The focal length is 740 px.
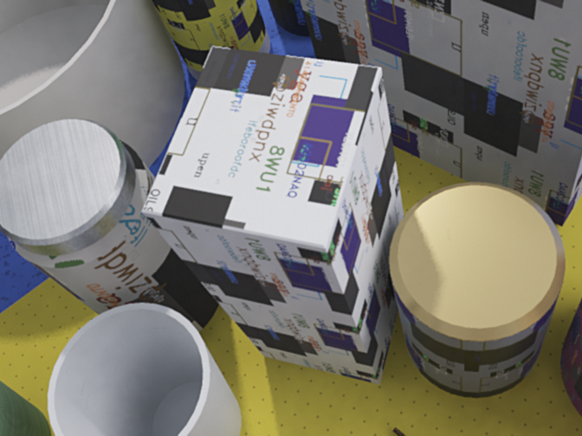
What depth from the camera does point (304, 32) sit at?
0.517 m

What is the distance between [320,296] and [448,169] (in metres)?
0.191

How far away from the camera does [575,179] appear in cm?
37.2

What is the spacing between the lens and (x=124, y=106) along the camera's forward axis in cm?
45.4

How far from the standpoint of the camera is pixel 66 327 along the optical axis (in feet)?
1.505

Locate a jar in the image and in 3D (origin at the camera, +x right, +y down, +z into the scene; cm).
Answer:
[91,221], at (-8.4, 0.1, 31.3)

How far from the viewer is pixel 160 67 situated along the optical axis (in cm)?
48.2

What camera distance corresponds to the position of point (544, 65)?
0.314 m

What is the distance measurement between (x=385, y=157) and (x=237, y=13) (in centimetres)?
20.9

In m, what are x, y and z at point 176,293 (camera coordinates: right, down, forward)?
(-0.060, 0.040, 0.388)

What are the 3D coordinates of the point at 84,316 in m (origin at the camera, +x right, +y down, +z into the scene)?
(-0.127, 0.061, 0.460)

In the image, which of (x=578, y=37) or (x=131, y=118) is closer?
(x=578, y=37)

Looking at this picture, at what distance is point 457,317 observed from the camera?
11.74 inches

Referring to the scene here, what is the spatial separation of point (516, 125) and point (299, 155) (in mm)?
154

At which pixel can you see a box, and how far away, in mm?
[288,205], 252 mm

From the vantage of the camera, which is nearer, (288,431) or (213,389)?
(213,389)

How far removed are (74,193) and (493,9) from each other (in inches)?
7.63

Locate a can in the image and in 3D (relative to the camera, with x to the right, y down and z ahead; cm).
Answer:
(475, 285), at (7.7, 2.8, 30.3)

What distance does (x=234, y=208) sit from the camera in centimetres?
25.5
